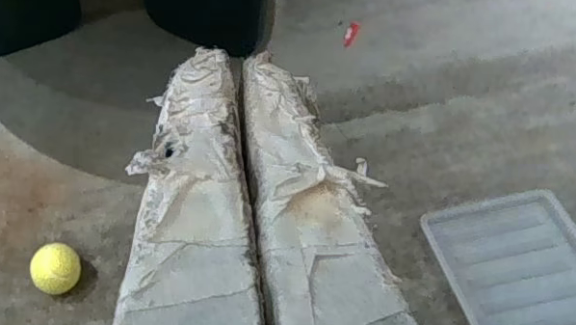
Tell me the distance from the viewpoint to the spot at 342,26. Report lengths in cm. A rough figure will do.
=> 115
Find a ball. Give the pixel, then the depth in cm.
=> 54,267, 77 cm
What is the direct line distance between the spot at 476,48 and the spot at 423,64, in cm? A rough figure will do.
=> 10
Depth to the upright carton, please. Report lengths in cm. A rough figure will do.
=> not in view
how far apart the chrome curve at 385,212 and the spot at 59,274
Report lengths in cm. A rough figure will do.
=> chrome curve not visible
